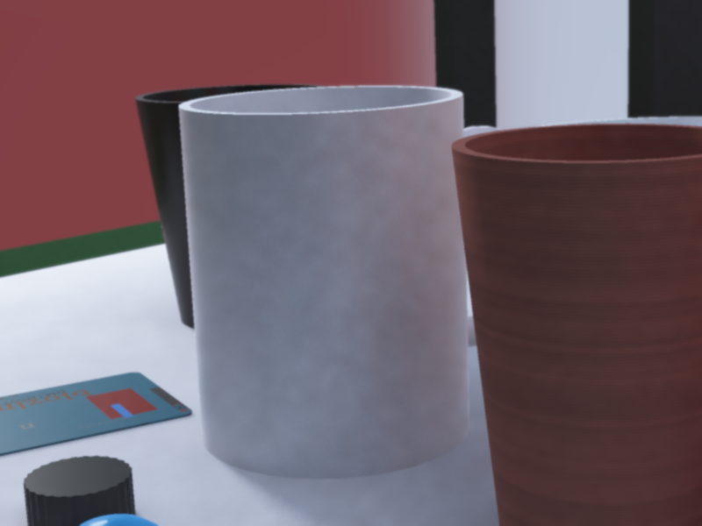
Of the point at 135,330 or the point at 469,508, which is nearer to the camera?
the point at 469,508

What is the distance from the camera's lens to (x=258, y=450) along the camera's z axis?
0.349m

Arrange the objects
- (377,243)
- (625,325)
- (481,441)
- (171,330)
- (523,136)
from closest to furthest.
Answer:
1. (625,325)
2. (523,136)
3. (377,243)
4. (481,441)
5. (171,330)

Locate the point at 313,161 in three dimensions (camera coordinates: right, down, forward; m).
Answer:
(-0.010, -0.026, 0.325)

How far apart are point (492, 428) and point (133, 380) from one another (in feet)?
0.610

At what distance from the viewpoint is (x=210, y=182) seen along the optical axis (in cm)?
34.0

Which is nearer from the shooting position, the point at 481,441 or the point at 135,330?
the point at 481,441

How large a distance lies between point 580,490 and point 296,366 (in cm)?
9.7

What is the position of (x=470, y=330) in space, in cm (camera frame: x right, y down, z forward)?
(3.7, 2.1, 39.2)

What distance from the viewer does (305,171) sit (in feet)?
1.070

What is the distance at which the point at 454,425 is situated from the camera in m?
0.362

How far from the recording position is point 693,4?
102.59 inches

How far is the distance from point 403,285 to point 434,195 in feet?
0.086

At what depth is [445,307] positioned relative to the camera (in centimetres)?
35.1

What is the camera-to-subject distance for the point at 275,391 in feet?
1.123

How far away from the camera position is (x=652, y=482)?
26.8 centimetres

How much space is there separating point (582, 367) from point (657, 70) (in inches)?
94.25
